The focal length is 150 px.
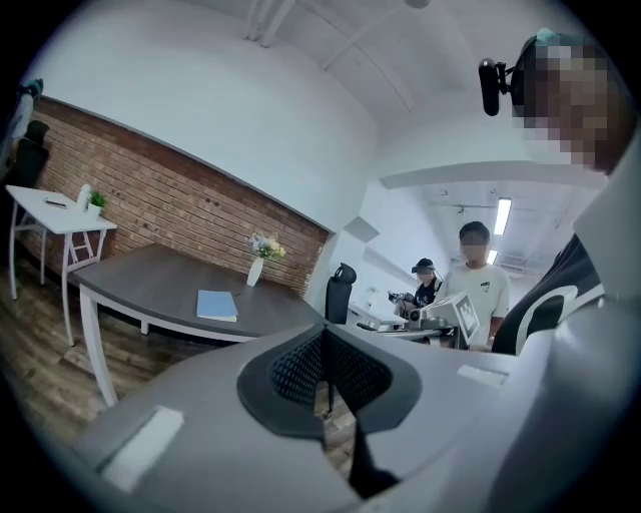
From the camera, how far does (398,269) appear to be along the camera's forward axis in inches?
97.26

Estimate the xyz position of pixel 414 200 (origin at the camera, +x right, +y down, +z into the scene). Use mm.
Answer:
(1686, -998, 2482)

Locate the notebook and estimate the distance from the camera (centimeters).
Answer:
(217, 305), 51.9 centimeters

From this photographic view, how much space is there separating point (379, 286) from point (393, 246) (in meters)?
0.661

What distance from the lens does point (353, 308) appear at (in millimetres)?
1689

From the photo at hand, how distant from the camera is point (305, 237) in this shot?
144.8 cm

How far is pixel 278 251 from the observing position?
3.322 feet

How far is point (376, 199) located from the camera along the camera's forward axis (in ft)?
4.690

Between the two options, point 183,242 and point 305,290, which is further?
point 305,290

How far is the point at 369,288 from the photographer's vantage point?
216.6 centimetres

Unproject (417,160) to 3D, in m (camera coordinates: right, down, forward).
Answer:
(0.836, -0.837, 1.096)

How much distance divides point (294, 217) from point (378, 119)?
1797 millimetres

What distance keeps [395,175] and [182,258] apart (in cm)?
187.4

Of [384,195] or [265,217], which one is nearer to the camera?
[265,217]

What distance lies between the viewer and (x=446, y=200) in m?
2.460

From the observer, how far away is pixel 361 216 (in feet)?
4.384

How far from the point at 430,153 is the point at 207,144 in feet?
5.662

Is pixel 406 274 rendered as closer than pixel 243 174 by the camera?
No
